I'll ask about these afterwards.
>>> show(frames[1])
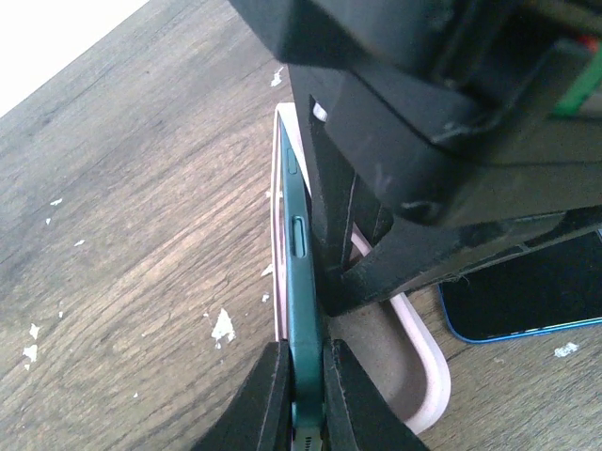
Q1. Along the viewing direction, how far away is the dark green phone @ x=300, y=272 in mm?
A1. 101

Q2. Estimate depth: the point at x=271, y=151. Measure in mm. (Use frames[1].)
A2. 261

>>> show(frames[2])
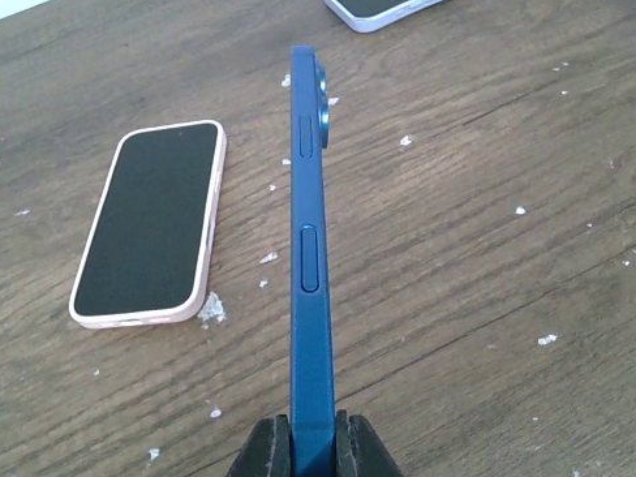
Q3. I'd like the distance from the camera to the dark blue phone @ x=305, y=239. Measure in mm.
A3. 108

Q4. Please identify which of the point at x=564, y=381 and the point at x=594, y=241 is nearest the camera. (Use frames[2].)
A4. point at x=564, y=381

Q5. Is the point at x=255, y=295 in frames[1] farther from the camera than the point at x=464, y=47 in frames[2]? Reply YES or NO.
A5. NO.

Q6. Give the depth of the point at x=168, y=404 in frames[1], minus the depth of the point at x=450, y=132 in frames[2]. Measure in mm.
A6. -121

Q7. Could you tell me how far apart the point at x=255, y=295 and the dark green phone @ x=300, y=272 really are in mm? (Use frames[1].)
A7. 121

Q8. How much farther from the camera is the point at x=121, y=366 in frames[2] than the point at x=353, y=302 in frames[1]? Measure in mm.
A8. 159

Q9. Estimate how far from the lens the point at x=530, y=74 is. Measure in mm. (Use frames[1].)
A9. 28

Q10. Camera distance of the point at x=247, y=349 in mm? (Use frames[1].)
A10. 202

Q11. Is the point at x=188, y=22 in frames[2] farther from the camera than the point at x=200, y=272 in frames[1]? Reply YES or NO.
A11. YES.

